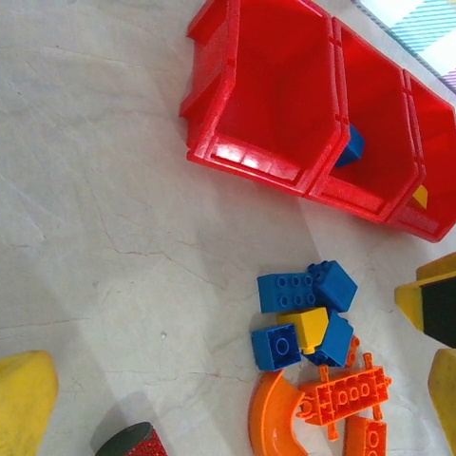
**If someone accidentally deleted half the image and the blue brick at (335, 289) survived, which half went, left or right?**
Left

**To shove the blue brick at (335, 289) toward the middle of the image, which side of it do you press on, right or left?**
Right

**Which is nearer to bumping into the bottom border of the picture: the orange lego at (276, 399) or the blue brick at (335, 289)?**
The orange lego

